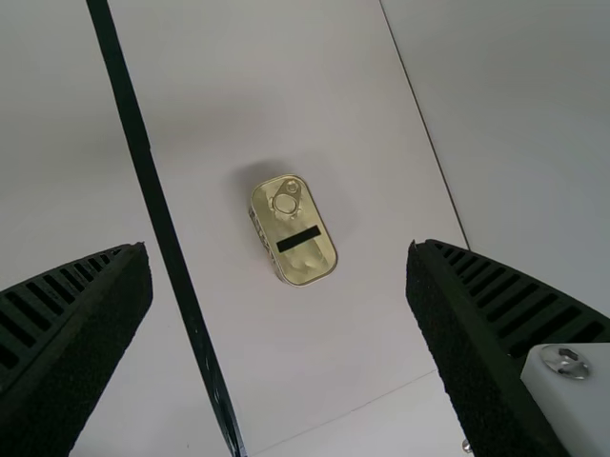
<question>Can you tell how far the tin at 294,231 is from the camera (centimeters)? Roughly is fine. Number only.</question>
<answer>34</answer>
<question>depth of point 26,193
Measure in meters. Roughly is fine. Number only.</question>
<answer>0.34</answer>
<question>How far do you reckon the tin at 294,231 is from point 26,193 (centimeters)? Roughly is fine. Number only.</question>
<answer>25</answer>
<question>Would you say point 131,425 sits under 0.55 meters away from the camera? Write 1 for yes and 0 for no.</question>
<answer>1</answer>
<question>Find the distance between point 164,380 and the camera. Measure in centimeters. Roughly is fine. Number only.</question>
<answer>34</answer>
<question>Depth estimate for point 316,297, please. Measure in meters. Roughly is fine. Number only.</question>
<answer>0.38</answer>
